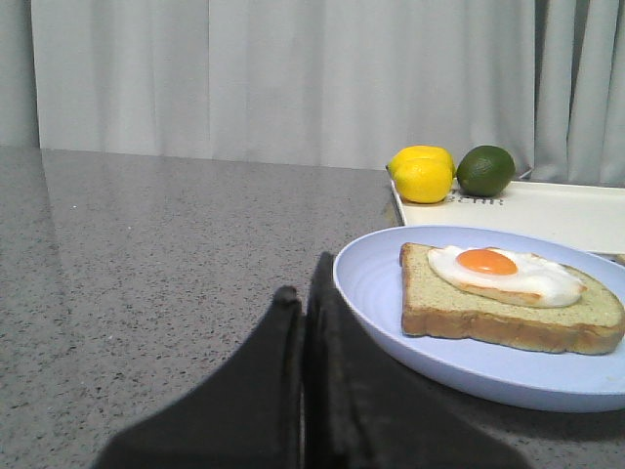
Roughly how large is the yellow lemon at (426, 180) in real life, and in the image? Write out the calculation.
Actual span ≈ 6.8 cm
Endpoints: (395, 180), (451, 180)
Span in the image = 451 - 395 = 56 px
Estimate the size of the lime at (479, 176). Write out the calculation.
Actual span ≈ 7.6 cm
Endpoints: (464, 192), (506, 150)
Span in the image = √((506 - 464)² + (192 - 150)²) = 59 px
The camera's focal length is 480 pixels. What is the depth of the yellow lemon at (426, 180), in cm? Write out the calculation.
Depth = focal length × actual span / span in the image = 480 × 6.8 / 56 = 58.3 cm
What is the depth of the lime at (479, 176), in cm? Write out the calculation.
Depth = focal length × actual span / span in the image = 480 × 7.6 / 59 = 61.8 cm
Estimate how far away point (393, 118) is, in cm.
76.3
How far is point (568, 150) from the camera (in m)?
0.763
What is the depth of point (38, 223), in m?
0.482
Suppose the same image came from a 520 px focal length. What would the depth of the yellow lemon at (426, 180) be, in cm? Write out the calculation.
Depth = focal length × actual span / span in the image = 520 × 6.8 / 56 = 63.1 cm
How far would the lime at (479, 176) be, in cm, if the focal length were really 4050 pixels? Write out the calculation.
Depth = focal length × actual span / span in the image = 4050 × 7.6 / 59 = 521.7 cm
